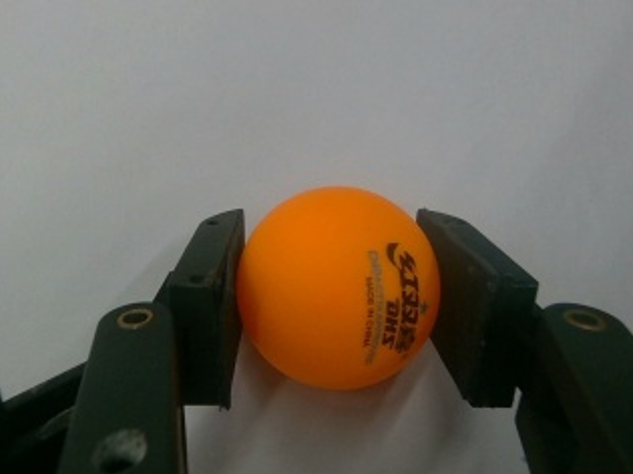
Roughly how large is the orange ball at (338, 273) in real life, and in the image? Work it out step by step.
Actual size: about 3.3 cm
Edges: (338, 187), (338, 388)
Size in pixels = 388 - 187 = 201 px
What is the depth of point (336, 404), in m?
0.097
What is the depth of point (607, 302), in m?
0.107
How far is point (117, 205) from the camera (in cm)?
12.2
